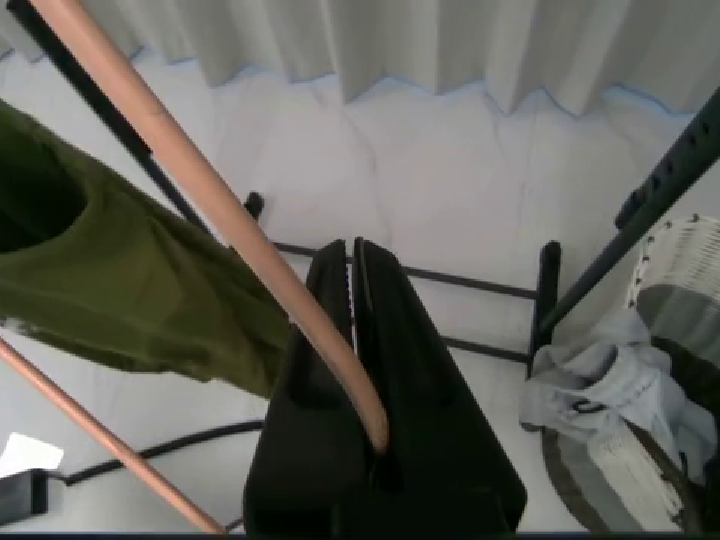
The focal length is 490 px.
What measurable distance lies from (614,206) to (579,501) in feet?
2.146

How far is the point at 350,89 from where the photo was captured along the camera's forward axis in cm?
131.4

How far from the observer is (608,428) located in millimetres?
569

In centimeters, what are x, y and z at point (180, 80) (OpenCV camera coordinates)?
(-55.4, -58.7, 143.9)

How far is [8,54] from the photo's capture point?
5.092ft

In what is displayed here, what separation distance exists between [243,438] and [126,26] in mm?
1237

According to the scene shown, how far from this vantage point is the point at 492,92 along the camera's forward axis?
1.264m

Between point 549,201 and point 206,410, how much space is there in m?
0.924

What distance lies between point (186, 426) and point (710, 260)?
39.16 inches

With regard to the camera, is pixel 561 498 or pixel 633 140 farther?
pixel 633 140

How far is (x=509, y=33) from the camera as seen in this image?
3.585 ft

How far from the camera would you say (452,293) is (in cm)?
111.2

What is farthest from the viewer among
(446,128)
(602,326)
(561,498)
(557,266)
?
(446,128)

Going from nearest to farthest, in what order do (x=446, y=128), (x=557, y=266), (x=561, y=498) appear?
(x=561, y=498)
(x=557, y=266)
(x=446, y=128)

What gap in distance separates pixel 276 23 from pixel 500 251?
791 mm

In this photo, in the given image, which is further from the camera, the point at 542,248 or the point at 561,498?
the point at 542,248

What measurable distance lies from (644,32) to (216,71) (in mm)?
1057

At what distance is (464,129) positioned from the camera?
1.276 meters

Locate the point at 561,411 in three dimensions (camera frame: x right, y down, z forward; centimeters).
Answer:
(24.5, 17.4, 61.9)

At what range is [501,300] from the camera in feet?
3.589

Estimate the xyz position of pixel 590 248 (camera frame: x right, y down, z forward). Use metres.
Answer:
(0.505, -0.049, 1.123)

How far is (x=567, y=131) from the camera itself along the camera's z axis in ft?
4.078

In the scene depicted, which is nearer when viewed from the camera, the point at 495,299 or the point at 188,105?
the point at 495,299
